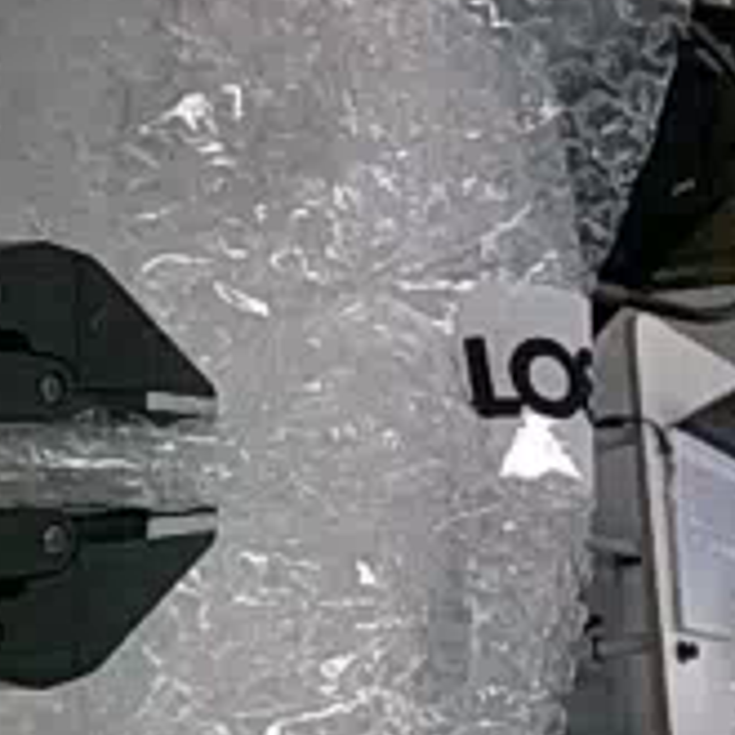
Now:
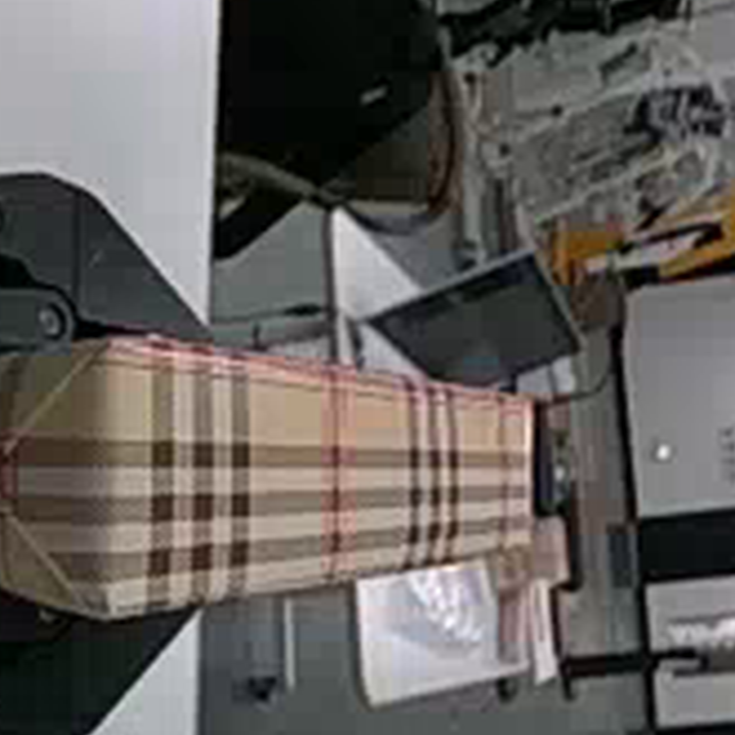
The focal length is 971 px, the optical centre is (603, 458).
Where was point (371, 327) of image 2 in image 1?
[682, 430]
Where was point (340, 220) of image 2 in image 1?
[648, 324]
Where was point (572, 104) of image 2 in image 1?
out of view
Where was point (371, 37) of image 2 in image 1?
[678, 130]
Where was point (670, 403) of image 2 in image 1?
out of view
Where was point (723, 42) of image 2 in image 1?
out of view
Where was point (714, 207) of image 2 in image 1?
out of view
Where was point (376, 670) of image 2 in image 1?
out of view
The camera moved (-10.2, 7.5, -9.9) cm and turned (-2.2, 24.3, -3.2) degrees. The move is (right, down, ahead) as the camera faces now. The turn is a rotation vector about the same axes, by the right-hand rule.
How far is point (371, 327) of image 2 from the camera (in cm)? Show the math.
Same point in image 1: (682, 430)
Lens distortion: small
Without the rotation = (682, 430) rotated by (2.2, -24.3, 3.2) degrees = (259, 382)
Parallax in x = 259 − 371 = -112 px
Pixels from centre = 259 − 603 = -344 px
Depth = (focal length × move right − pixels from centre × move ahead) / parallax = (971 × (-10.2) − (-344) × (-9.9)) / (-112) = (-9904.2 − 3405.6) / (-112) = -13309.8 / (-112) = 118.8 cm
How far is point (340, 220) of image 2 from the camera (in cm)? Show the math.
Same point in image 1: (648, 324)
Lens distortion: small
Without the rotation = (648, 324) rotated by (2.2, -24.3, 3.2) degrees = (226, 265)
Parallax in x = 226 − 340 = -114 px
Pixels from centre = 226 − 603 = -377 px
Depth = (focal length × move right − pixels from centre × move ahead) / parallax = (971 × (-10.2) − (-377) × (-9.9)) / (-114) = (-9904.2 − 3732.3) / (-114) = -13636.5 / (-114) = 119.6 cm
